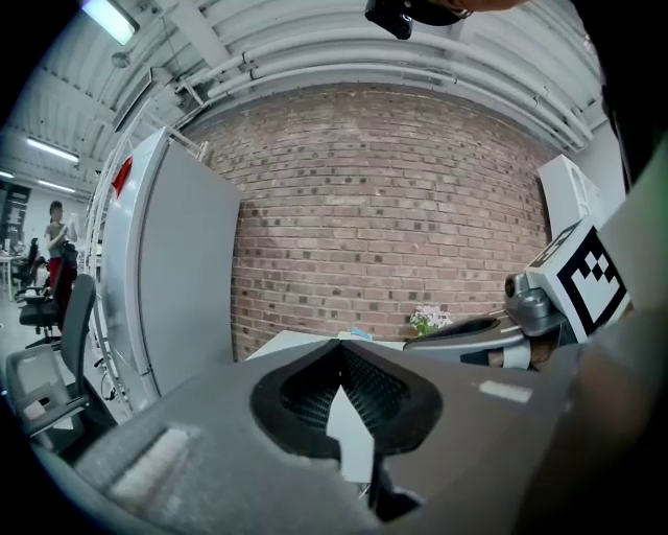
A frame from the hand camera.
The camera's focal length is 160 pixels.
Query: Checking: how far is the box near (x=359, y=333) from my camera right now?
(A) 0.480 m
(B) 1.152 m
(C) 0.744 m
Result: (A) 0.480 m
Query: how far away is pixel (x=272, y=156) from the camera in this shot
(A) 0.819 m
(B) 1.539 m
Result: (A) 0.819 m
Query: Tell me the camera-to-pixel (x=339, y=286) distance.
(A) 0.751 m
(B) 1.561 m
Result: (A) 0.751 m
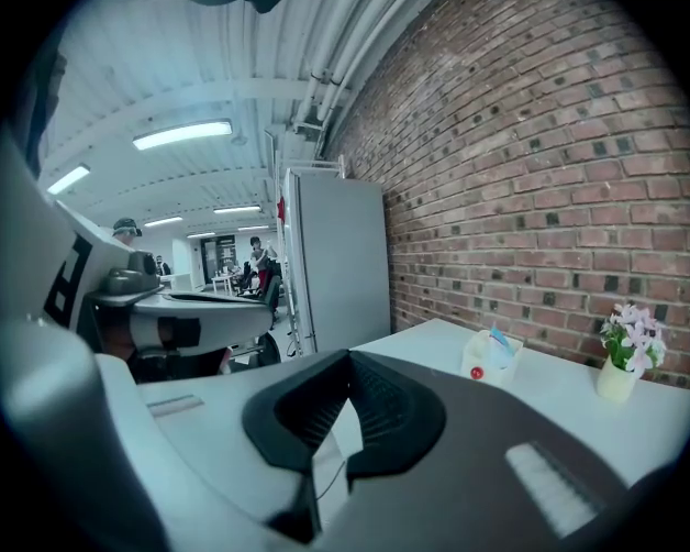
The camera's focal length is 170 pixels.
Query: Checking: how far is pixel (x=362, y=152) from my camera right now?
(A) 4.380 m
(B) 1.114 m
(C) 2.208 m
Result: (B) 1.114 m
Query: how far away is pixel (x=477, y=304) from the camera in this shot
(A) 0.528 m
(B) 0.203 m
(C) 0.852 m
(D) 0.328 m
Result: (A) 0.528 m
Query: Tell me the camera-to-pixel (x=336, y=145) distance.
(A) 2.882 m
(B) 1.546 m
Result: (B) 1.546 m
